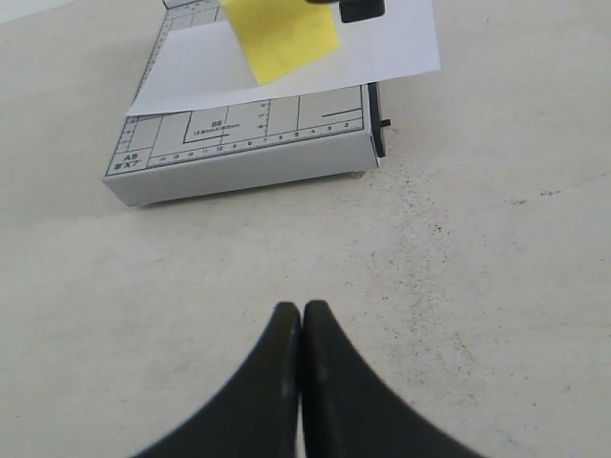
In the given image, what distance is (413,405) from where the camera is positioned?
20.7 cm

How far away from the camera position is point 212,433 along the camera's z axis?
0.210ft

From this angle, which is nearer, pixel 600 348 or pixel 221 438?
pixel 221 438

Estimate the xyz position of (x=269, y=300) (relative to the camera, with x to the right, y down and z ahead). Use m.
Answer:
(-0.019, 0.050, 0.260)

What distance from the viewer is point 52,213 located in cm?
36.4

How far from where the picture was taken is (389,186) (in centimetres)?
28.3

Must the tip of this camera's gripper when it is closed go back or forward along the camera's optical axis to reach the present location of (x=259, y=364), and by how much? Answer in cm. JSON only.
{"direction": "back", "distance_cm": 3.5}

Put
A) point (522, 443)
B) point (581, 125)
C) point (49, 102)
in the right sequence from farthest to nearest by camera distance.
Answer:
point (49, 102)
point (581, 125)
point (522, 443)

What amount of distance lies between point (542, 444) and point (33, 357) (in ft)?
0.900

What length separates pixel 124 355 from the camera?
0.267m

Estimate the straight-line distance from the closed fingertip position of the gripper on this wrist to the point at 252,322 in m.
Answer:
0.141

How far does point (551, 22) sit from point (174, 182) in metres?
0.278

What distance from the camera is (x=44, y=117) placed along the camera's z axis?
454 millimetres

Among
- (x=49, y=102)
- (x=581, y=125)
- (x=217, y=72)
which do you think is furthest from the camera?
(x=49, y=102)

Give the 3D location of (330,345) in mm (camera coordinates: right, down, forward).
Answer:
(5, 27, 92)

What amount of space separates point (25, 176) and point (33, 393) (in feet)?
0.675

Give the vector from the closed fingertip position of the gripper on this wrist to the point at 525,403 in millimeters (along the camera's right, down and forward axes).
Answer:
(92, 48, 75)

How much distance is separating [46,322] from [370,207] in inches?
8.47

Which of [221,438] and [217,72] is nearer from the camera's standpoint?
[221,438]

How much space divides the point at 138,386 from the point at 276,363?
0.198 m

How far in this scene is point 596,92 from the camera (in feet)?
0.919

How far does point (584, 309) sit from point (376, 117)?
0.465 ft

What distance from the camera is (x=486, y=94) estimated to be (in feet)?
0.999

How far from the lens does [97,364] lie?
0.881ft

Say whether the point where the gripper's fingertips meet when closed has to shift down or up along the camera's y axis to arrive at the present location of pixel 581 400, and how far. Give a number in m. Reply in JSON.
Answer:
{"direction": "down", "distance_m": 0.045}

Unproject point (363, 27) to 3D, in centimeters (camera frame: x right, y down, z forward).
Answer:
(4.1, -12.6, 32.7)
